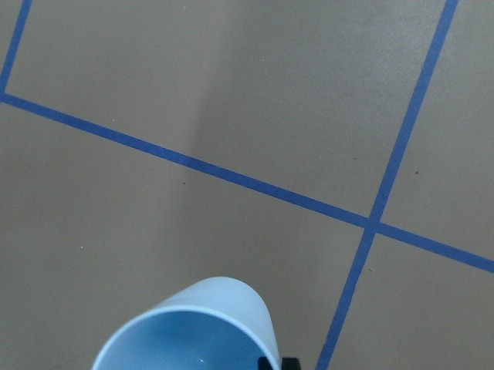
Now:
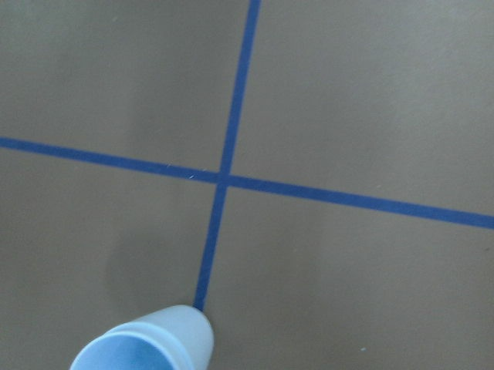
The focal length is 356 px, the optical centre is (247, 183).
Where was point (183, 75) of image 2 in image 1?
out of view
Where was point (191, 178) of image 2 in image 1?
out of view
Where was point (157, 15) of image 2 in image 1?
out of view
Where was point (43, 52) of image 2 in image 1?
out of view
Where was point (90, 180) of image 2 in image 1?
out of view
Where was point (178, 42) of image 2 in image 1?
out of view
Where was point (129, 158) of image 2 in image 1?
out of view
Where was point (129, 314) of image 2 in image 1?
out of view
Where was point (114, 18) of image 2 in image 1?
out of view
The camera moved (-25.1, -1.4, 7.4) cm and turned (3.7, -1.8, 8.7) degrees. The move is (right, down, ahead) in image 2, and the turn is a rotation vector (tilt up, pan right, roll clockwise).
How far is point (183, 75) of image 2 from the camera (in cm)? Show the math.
In image 1: out of view, so can't triangulate
Depth by eye: about 31.8 cm
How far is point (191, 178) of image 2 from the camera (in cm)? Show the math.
In image 1: out of view, so can't triangulate
Depth by eye: about 31.1 cm
